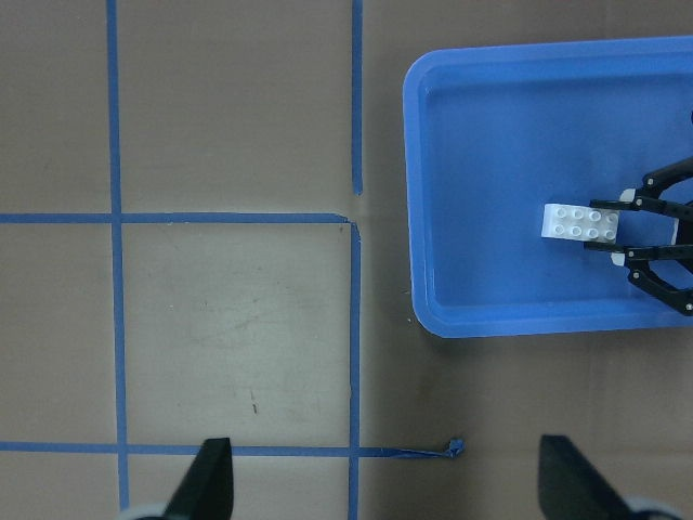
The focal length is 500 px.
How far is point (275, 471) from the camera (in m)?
0.523
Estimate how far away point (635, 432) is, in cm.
50.8
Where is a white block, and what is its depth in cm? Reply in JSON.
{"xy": [569, 222], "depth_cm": 47.5}
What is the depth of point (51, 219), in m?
0.511
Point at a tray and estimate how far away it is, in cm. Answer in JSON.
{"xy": [515, 129], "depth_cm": 48.8}
